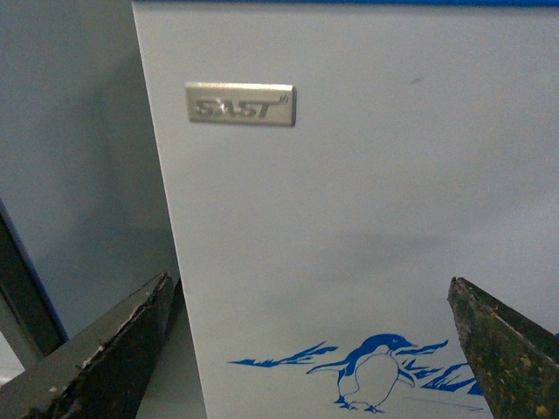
does the camera sit more than 12 cm from the metal brand plate
True or false? It may not be in the frame, in which case answer "n/a".
=> True.
Check whether pixel (x=540, y=353) lies at a greater depth than pixel (x=152, y=62). True or false?
=> False.
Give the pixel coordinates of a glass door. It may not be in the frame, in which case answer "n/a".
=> n/a
